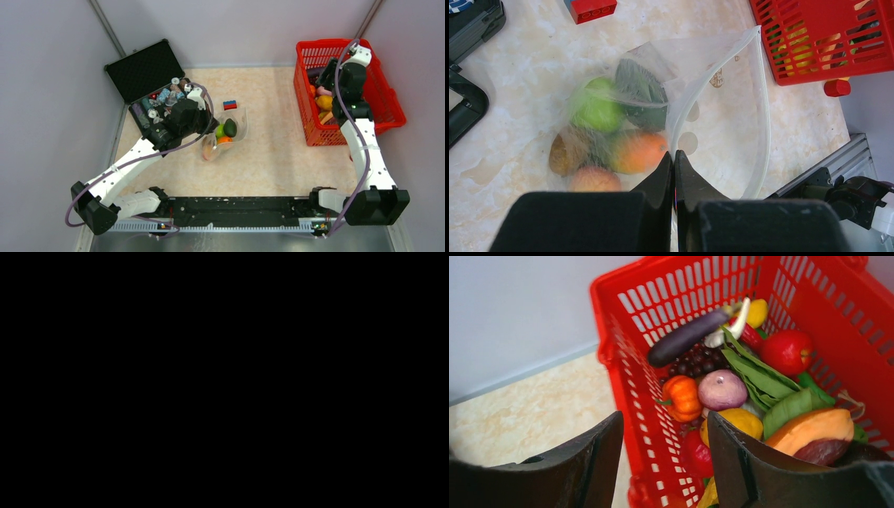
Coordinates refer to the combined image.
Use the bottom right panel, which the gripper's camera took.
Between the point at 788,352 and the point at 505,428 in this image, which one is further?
the point at 505,428

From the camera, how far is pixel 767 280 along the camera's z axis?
16.03 inches

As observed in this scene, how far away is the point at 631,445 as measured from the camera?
0.747 feet

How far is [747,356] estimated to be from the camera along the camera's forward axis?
0.345 m

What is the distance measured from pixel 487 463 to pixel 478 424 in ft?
0.384

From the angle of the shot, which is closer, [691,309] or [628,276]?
[628,276]

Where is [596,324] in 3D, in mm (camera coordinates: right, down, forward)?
(-98, -78, 295)

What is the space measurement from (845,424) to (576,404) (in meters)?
0.510

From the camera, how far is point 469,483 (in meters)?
0.036

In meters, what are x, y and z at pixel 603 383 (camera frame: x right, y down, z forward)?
(-0.163, -0.001, 0.545)

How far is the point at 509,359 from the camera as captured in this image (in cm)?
57.1

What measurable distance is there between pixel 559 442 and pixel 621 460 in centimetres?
15.8

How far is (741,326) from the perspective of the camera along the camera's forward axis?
0.393 metres

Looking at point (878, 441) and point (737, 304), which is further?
point (737, 304)

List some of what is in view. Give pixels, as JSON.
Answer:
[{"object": "red basket", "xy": [622, 334]}]

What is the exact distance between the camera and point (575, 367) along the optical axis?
1.905 ft

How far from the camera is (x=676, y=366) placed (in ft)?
1.515

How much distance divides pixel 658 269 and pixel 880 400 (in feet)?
1.133
